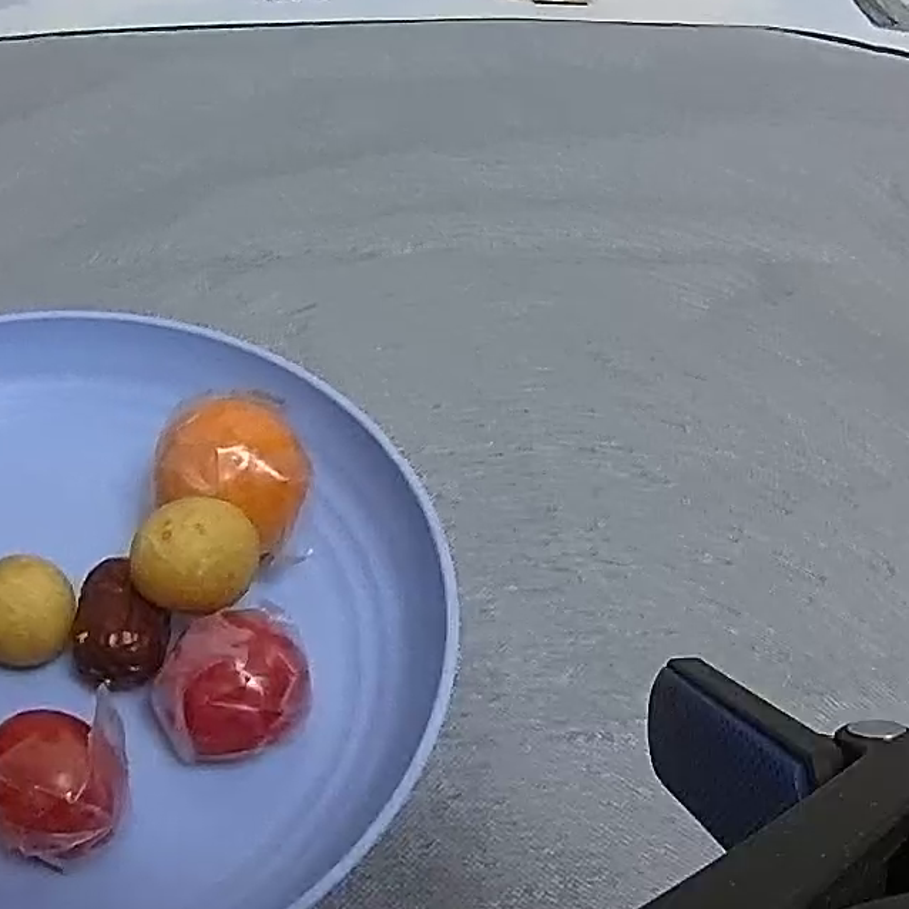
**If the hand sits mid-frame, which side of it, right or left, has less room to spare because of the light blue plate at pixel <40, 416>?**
left

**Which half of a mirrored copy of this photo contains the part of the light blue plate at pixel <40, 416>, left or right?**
right

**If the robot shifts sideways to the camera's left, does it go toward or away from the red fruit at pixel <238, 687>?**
toward

